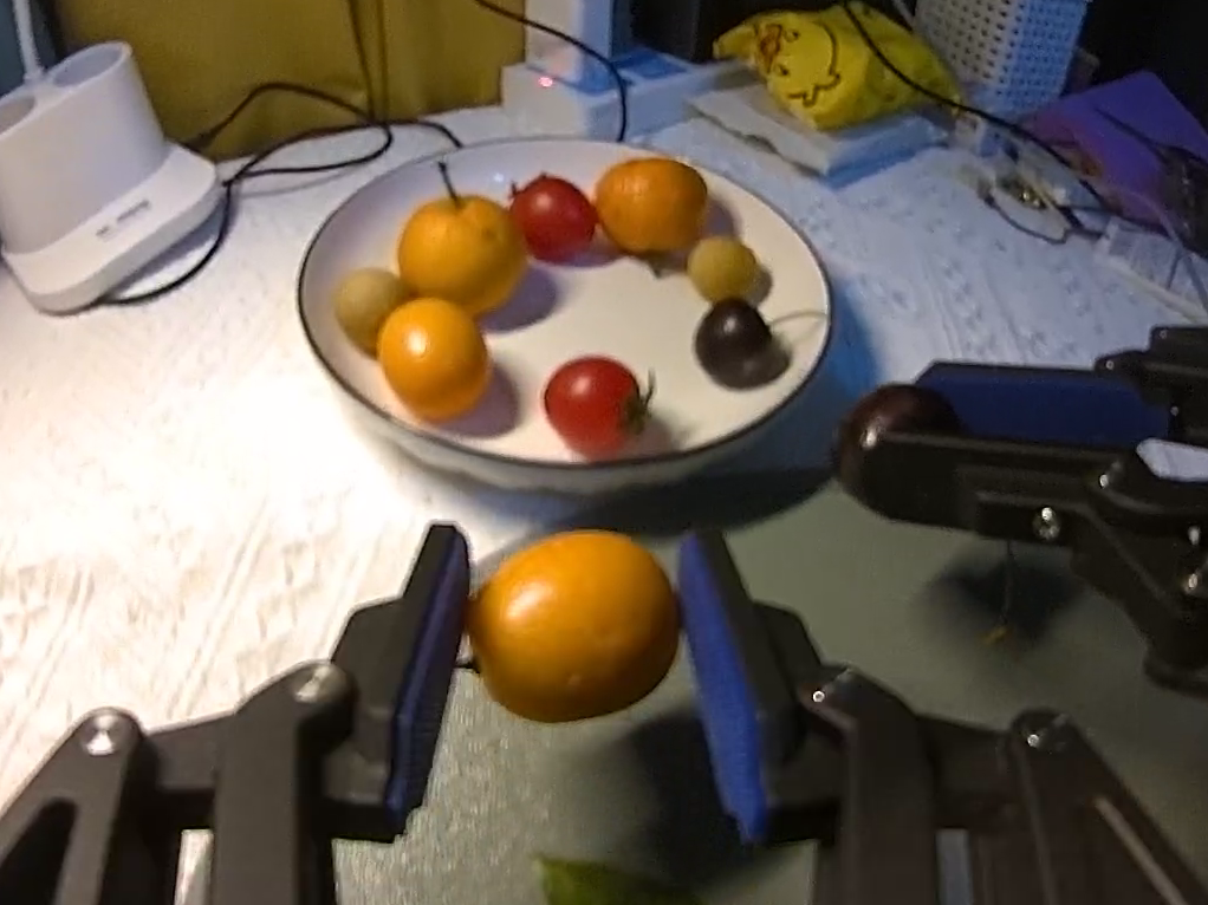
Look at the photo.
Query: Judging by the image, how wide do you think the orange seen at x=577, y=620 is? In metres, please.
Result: Roughly 0.033 m.
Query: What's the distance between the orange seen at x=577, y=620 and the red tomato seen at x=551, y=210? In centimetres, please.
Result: Roughly 18.0 cm.
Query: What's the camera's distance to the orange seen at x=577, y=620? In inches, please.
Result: Roughly 4.1 in.
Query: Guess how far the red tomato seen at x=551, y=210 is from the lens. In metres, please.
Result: Roughly 0.256 m.
